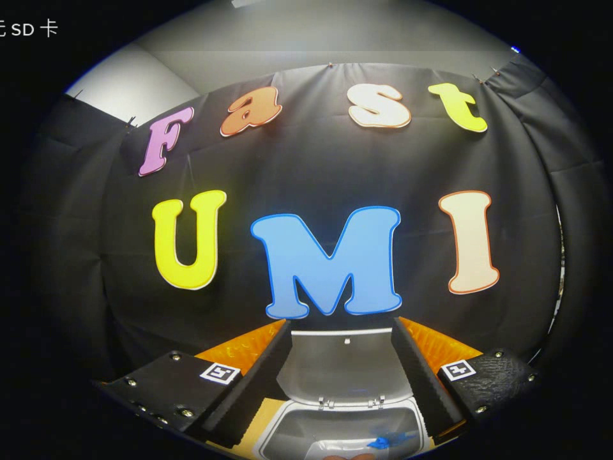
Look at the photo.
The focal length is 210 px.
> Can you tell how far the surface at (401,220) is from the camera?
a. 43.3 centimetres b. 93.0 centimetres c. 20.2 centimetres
a. 43.3 centimetres
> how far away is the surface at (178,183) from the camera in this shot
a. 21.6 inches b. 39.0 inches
a. 21.6 inches
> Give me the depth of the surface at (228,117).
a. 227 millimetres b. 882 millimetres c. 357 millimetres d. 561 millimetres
d. 561 millimetres
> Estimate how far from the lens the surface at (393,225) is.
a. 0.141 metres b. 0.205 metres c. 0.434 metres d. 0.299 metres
c. 0.434 metres
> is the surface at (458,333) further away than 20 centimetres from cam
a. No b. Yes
b. Yes
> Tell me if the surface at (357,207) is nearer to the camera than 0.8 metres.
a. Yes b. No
a. Yes
